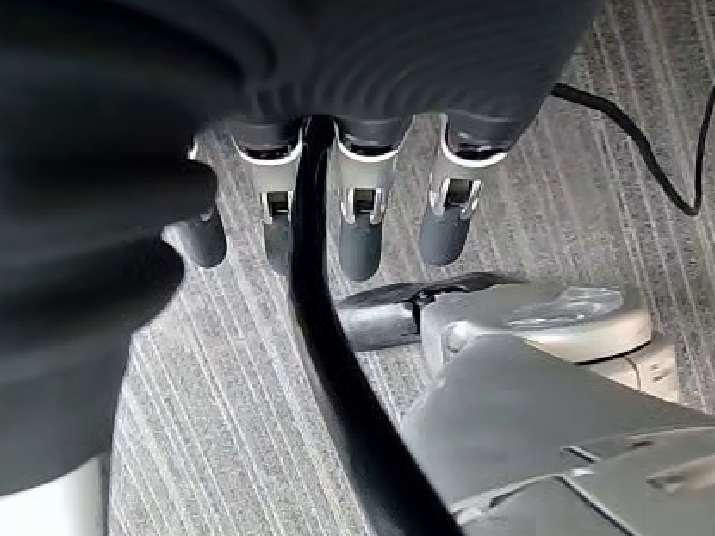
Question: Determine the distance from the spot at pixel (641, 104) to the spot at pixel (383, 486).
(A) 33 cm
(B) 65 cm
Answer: (B)

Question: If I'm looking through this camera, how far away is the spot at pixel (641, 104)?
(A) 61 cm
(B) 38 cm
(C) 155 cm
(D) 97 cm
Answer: (A)

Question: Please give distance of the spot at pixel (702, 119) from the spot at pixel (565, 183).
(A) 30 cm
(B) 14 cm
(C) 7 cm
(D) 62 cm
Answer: (B)

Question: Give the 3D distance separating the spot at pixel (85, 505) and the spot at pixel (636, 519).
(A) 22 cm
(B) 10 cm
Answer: (B)

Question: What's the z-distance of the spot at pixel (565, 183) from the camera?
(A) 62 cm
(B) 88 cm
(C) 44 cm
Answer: (A)

